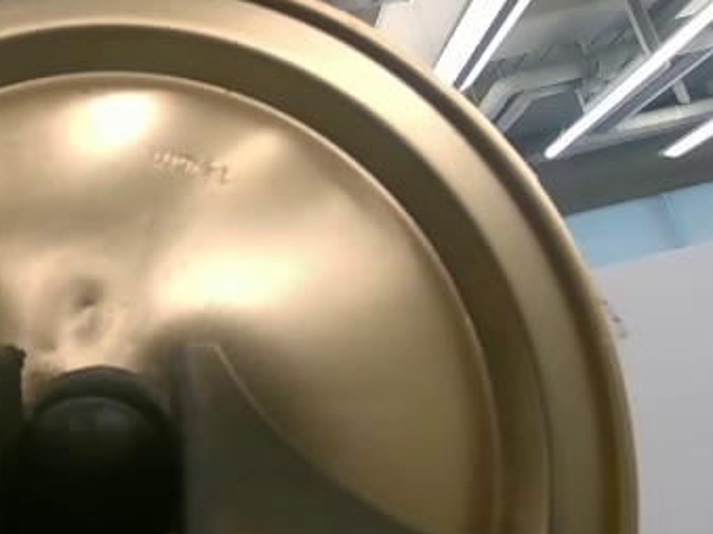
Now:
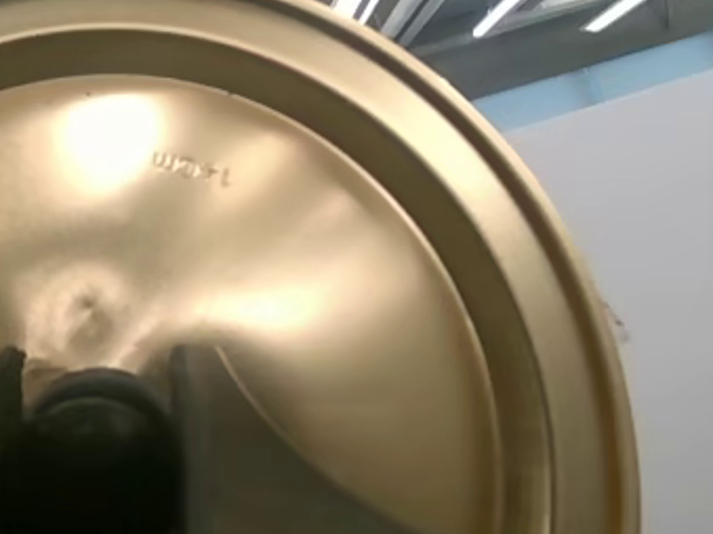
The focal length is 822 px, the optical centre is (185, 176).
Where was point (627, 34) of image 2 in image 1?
[709, 161]
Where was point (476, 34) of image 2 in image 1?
[548, 155]
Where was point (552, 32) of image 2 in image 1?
[628, 156]
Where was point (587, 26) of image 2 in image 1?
[666, 151]
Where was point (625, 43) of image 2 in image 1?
[707, 170]
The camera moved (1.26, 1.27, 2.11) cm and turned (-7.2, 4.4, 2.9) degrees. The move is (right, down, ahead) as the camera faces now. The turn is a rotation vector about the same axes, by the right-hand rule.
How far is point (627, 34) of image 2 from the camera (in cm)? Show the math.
Same point in image 1: (709, 161)
Lens distortion: too large to triangulate
Estimated depth ≈ 534.7 cm
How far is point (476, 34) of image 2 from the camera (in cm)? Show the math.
Same point in image 1: (548, 155)
Lens distortion: small
Without the rotation = (548, 155) rotated by (7.2, -4.4, -2.9) degrees = (475, 36)
Parallax in y = 36 − 34 = 2 px, too small to triangulate
Estimated depth ≈ 538.9 cm
